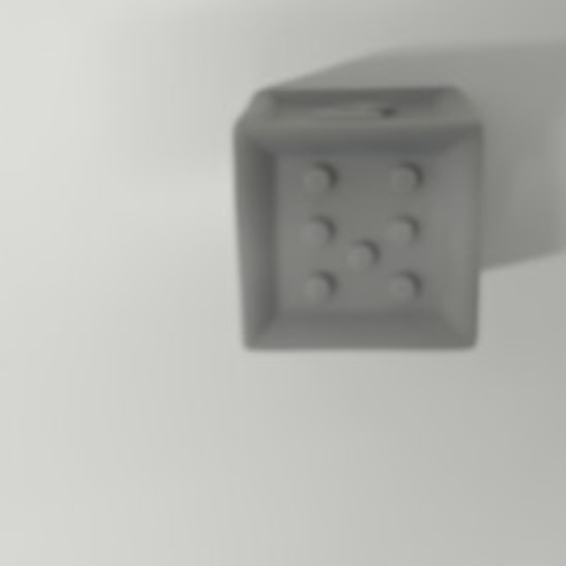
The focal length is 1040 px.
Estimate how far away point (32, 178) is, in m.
0.282
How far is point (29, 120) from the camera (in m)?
0.278
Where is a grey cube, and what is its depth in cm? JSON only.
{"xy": [360, 178], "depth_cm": 23.1}
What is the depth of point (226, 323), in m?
0.294
